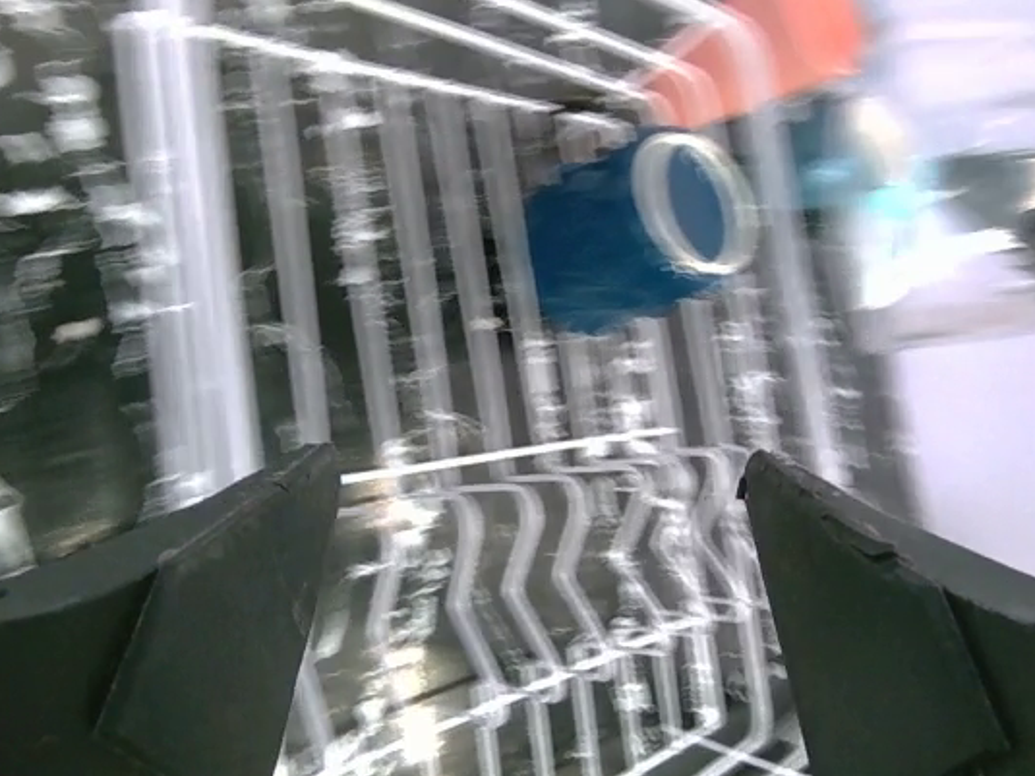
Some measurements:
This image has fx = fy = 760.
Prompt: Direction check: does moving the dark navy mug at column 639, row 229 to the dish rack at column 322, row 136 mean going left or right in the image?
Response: left

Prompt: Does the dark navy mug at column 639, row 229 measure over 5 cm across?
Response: yes

